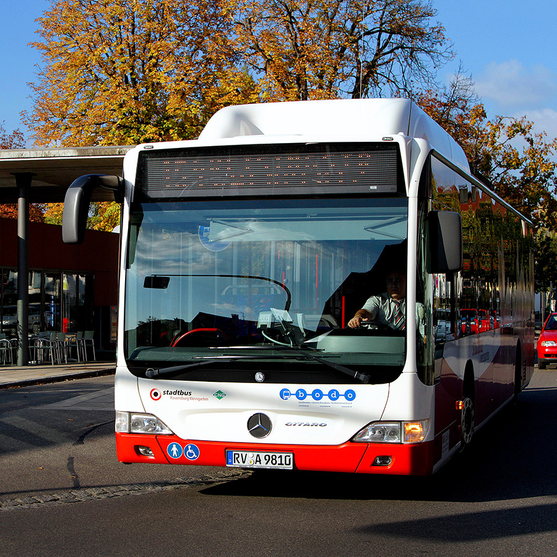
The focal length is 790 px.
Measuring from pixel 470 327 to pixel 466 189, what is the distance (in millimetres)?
1396

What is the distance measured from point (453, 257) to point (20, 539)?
12.1 feet

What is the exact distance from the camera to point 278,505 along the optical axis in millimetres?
6305

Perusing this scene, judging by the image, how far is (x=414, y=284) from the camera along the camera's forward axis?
5957 mm

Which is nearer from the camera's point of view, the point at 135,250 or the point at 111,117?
the point at 135,250

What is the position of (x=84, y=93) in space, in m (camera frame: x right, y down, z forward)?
(-6.79, -6.47, 27.69)

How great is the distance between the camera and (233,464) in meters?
6.04

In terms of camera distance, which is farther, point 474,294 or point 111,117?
point 111,117

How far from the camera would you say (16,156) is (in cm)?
1911

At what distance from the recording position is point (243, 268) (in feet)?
20.2

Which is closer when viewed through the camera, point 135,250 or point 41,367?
point 135,250

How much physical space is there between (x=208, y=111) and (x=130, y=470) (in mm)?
20173

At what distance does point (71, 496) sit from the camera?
6770 millimetres

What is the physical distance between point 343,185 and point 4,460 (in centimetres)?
493

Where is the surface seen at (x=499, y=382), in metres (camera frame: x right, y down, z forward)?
(2.85, 1.34, 10.20)

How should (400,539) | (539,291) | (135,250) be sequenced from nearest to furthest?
(400,539), (135,250), (539,291)

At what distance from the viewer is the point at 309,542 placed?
17.2 feet

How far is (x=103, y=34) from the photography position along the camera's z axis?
2770 centimetres

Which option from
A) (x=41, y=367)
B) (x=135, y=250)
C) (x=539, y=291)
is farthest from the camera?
(x=539, y=291)

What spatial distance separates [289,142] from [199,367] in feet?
6.27

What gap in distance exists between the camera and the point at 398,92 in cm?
3189

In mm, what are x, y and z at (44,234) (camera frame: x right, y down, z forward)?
(-6898, -1303, 23297)

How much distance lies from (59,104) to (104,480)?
74.2 feet
